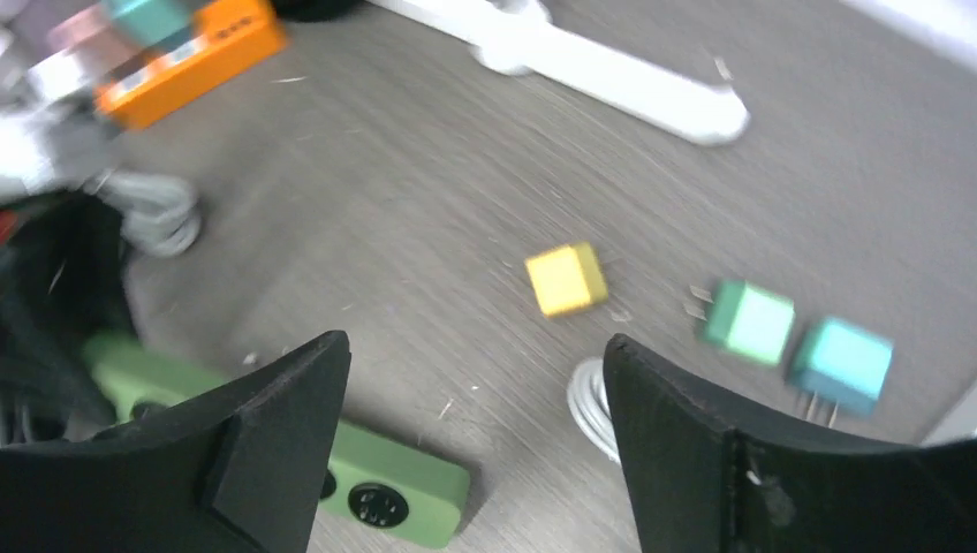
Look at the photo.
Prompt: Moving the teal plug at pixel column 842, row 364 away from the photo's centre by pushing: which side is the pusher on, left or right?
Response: left

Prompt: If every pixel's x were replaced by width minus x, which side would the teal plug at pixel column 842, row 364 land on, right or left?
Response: left

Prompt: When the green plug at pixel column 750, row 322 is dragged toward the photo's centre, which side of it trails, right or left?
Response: right

